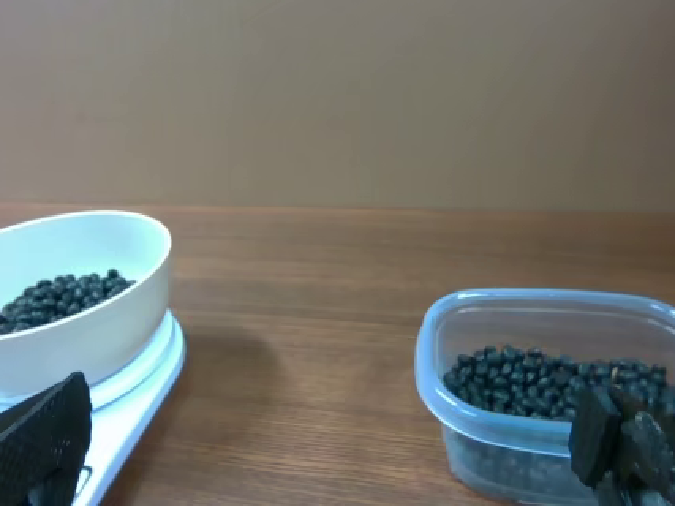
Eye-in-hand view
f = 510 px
How far ahead of your fingertips is the white scale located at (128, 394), counting only the way the gripper faces? I need it in centimeters. Answer in a sentence. Answer: For the fingertips to be even with the white scale, the arm must advance 18.3 cm.
Identify whether the white bowl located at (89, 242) is left or right of the gripper in the image. Answer in a sentence. Answer: Relative to the end effector, the white bowl falls on the left.
What lateral offset separates the white scale from the gripper's fingertips? I need it in centimeters. Answer in a sentence. Answer: The TCP must translate sideways to align with the white scale, by 13.9 cm to the left.
